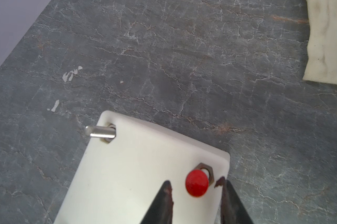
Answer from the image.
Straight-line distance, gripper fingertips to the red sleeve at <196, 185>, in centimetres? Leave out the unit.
0.3
